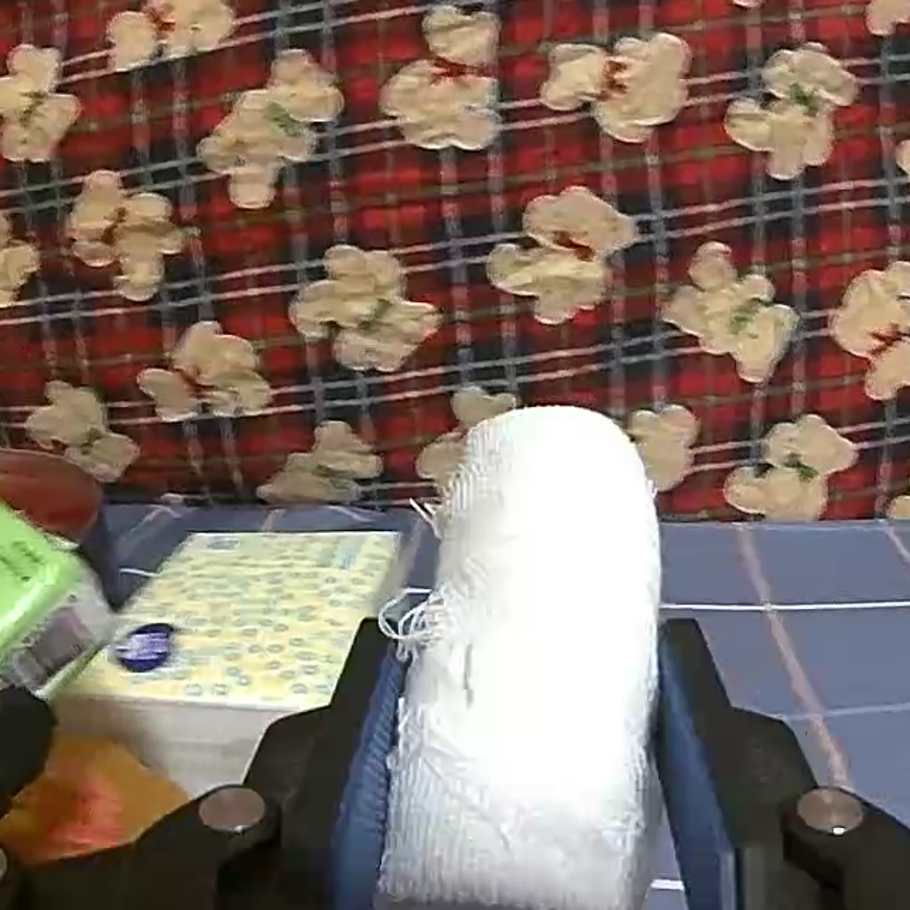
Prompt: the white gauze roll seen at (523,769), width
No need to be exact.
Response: 33 millimeters, roughly.

